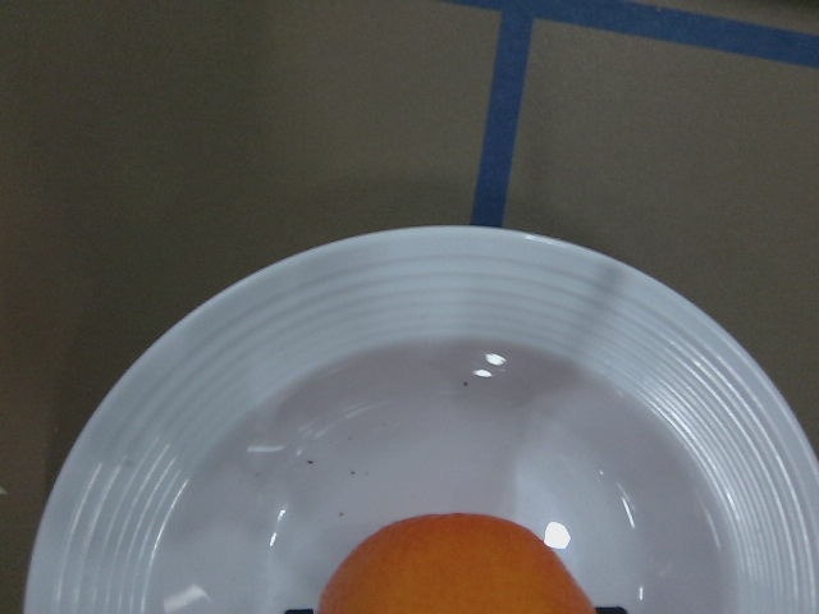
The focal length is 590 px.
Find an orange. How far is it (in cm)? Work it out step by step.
Location: (448, 563)
Edges: (342, 564), (561, 564)
Apparent size = 561 − 342 = 219 px
True size ≈ 5.2 cm
Distance from the camera = focal length × true size / apparent size = 590 × 5.2 / 219 = 14.0 cm
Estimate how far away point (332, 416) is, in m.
0.17
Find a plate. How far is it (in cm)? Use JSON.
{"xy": [381, 377], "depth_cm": 17.0}
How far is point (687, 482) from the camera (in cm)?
16.6
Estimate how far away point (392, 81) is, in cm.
17.7
